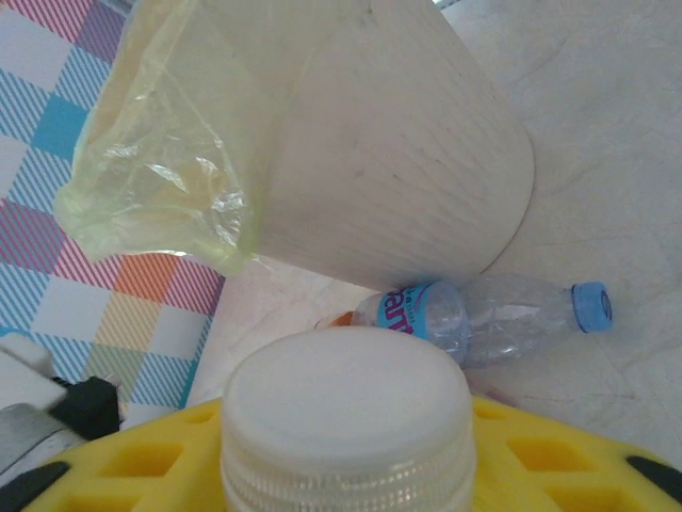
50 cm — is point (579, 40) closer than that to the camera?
yes
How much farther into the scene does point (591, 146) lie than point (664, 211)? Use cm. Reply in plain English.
5.1 cm behind.
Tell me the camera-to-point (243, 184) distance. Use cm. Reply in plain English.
It's about 20.7 cm away.
